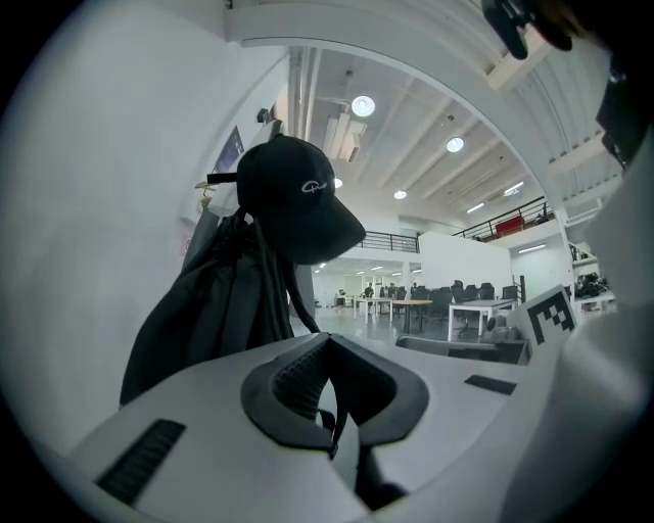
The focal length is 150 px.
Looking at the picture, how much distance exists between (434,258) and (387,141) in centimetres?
507.8

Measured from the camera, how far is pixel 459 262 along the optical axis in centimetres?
478.7

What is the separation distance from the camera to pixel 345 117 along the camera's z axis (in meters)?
3.030

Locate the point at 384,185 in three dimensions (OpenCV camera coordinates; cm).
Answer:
(292.6, -375.7, 704.7)

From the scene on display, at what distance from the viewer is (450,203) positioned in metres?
7.464

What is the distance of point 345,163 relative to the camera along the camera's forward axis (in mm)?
5586

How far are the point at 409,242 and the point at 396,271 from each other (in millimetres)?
1562

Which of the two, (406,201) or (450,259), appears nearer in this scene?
(450,259)

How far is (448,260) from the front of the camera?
527.1cm

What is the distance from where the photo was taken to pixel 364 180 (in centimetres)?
666.8

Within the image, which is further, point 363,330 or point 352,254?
point 352,254

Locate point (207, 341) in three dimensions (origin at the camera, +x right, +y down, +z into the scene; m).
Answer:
(-0.097, 0.067, 0.100)

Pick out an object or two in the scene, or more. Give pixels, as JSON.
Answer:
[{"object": "cap", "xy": [296, 199]}]

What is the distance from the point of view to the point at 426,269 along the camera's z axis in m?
6.287

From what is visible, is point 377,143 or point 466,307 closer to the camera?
point 466,307

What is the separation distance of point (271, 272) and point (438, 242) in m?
7.517

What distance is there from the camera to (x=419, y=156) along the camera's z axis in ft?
16.482

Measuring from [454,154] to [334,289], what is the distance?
26.457 ft
